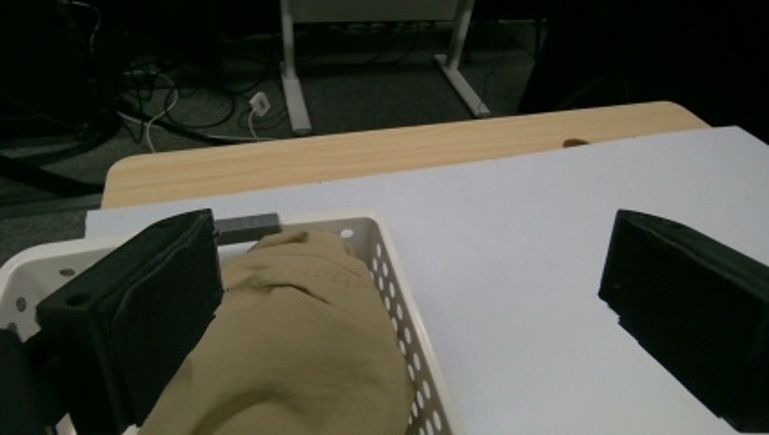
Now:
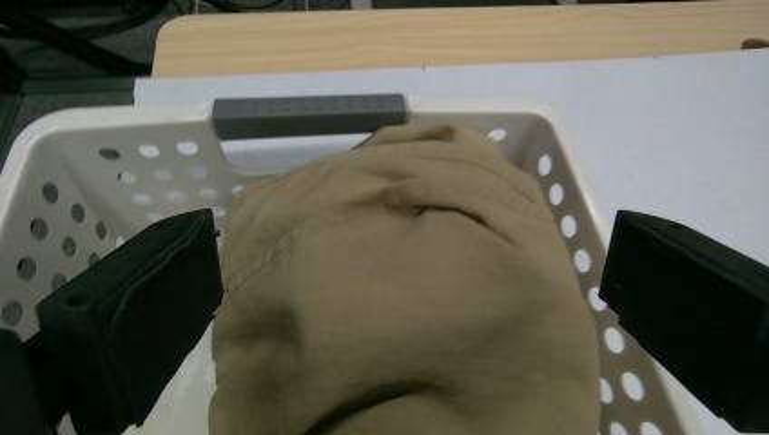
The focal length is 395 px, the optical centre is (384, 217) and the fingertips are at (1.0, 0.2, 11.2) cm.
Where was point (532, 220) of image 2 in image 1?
[353, 287]
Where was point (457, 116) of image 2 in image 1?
[316, 224]
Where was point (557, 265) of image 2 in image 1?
[368, 314]
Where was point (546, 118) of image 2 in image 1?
[374, 220]
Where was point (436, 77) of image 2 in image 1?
[328, 189]
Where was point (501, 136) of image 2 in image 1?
[350, 234]
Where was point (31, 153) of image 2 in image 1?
[10, 277]
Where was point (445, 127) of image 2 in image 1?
[303, 233]
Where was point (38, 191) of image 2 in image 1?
[13, 303]
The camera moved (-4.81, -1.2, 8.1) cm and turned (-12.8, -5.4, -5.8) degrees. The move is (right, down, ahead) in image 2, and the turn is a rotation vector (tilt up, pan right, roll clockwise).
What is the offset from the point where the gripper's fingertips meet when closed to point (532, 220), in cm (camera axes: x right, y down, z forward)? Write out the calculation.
In image 1: (353, 287)
Lens distortion: small
Without the rotation = (353, 287) rotated by (12.8, 5.4, 5.8) degrees = (388, 196)
Parallax in x = 388 - 532 = -144 px
Pixels from centre = 388 - 384 = 4 px
Depth = (focal length * move right - pixels from centre * move ahead) / parallax = (395 * (-4.81) - 4 * 8.1) / (-144) = (-1899.95 - 32.4) / (-144) = -1932.35 / (-144) = 13.4 cm
Right of the camera = (x - centre x) * depth / focal length = (532 - 384) * 13.4 / 395 = 5.0 cm
Down from the camera = (y - centre y) * depth / focal length = (220 - 217) * 13.4 / 395 = 0.1 cm
From the fingertips = (right, down, depth) - fingertips = (5.0, 0.1, 13.4) - (1.0, 0.2, 11.2) = (4.0, -0.1, 2.2) cm
Would the fingertips close on that exact spot? no
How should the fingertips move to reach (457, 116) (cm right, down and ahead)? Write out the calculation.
In image 1: (316, 224)
Lens distortion: small
Without the rotation = (316, 224) rotated by (12.8, 5.4, 5.8) degrees = (357, 130)
Parallax in x = 357 - 457 = -100 px
Pixels from centre = 357 - 384 = -27 px
Depth = (focal length * move right - pixels from centre * move ahead) / parallax = (395 * (-4.81) - (-27) * 8.1) / (-100) = (-1899.95 - (-218.7)) / (-100) = -1681.25 / (-100) = 16.8 cm
Right of the camera = (x - centre x) * depth / focal length = (457 - 384) * 16.8 / 395 = 3.1 cm
Down from the camera = (y - centre y) * depth / focal length = (116 - 217) * 16.8 / 395 = -4.3 cm
From the fingertips = (right, down, depth) - fingertips = (3.1, -4.3, 16.8) - (1.0, 0.2, 11.2) = (2.1, -4.5, 5.6) cm
Would the fingertips close on that exact spot? no
